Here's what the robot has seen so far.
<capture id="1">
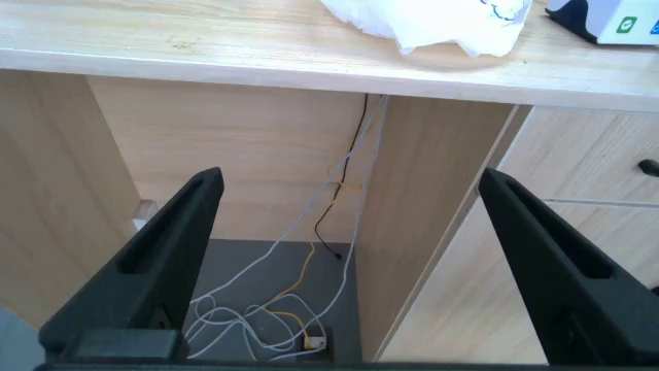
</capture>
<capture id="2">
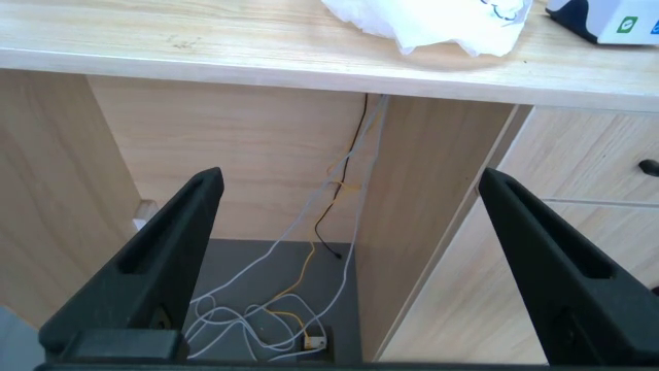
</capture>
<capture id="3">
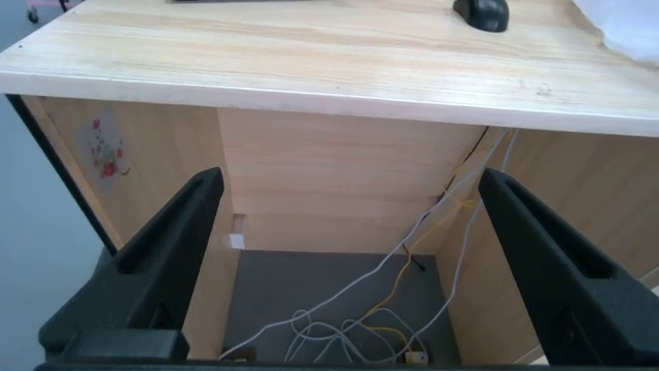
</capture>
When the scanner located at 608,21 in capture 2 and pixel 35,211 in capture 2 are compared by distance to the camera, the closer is the scanner located at 608,21 in capture 2.
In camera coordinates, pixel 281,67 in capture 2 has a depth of 288 mm.
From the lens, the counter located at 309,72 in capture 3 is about 272 mm away.
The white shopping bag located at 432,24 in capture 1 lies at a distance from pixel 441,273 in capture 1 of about 375 mm.
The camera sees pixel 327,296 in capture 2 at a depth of 1176 mm.
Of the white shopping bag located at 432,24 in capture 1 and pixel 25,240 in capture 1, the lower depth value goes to the white shopping bag located at 432,24 in capture 1.
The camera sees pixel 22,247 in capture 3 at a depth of 1107 mm.
